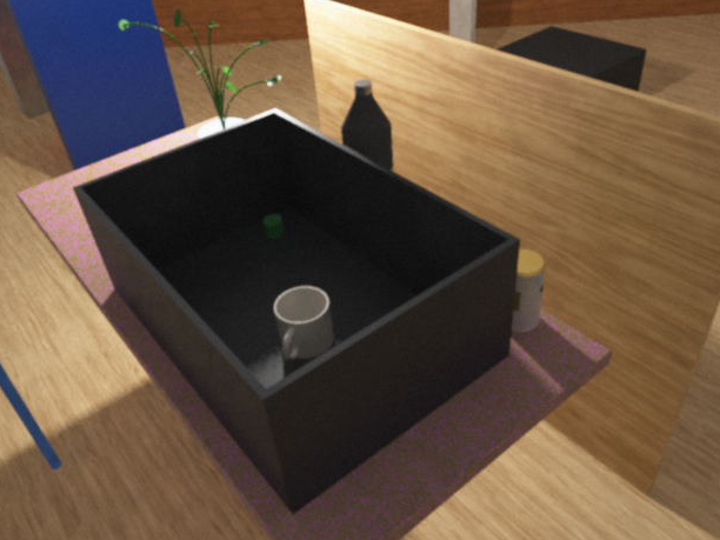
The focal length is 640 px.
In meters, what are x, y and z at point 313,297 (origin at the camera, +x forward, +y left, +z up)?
(1.029, 0.075, -0.044)

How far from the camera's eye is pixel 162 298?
848 millimetres

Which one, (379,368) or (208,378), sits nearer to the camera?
(379,368)

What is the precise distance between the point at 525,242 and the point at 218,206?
0.719 m

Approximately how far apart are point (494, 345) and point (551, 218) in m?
0.565

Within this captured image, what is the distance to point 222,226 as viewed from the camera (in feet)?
4.139

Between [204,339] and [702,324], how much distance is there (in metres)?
0.953

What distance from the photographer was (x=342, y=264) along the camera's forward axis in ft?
3.881

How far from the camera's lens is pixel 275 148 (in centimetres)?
125.6

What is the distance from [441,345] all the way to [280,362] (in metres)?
0.286

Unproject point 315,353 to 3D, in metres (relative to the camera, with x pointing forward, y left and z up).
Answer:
(1.001, 0.069, -0.131)

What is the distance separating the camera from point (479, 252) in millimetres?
906

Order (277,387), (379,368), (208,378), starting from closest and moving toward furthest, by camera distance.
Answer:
1. (277,387)
2. (379,368)
3. (208,378)

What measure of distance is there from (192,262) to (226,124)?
39.8cm

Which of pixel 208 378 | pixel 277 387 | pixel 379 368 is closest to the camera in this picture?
pixel 277 387

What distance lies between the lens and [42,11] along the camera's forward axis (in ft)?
8.172

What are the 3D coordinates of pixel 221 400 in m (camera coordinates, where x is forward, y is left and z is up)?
(0.838, 0.182, -0.172)

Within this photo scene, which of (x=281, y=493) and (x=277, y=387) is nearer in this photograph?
(x=277, y=387)

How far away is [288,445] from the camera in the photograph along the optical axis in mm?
727

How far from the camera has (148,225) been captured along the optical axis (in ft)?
3.791

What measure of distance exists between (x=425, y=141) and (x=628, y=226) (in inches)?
22.55

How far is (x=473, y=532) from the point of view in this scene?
1532 mm
